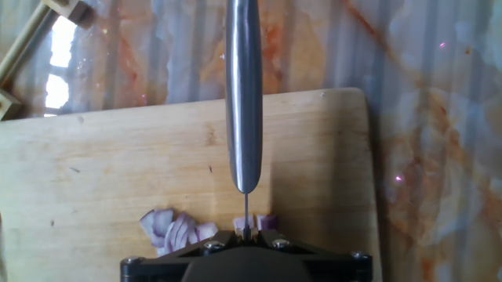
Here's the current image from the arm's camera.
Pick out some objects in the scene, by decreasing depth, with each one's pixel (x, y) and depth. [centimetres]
wooden cutting board: [75, 189], 31.4 cm
chopped red onion piece: [161, 251], 30.2 cm
chopped red onion piece: [162, 218], 30.0 cm
chopped red onion piece: [238, 222], 29.7 cm
chopped red onion piece: [205, 230], 29.5 cm
chopped red onion piece: [264, 222], 29.4 cm
chopped red onion piece: [168, 247], 29.3 cm

